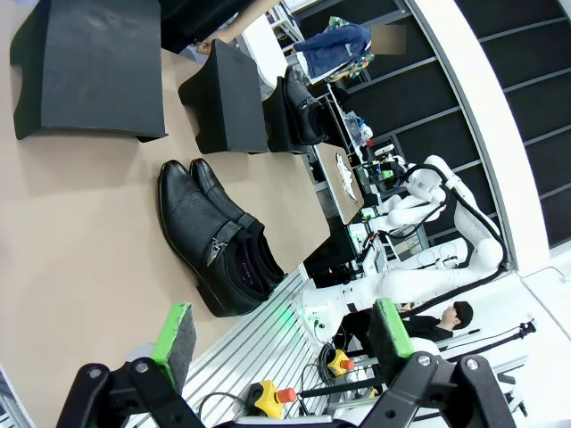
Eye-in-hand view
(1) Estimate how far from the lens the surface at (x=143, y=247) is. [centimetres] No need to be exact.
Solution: 42
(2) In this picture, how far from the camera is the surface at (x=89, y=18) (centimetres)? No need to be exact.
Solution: 30
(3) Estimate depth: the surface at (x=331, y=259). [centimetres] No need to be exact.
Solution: 229
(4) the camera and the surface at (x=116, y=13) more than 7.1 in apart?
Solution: Yes
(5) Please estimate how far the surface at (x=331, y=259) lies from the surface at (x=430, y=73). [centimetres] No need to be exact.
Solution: 365
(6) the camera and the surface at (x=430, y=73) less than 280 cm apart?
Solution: No
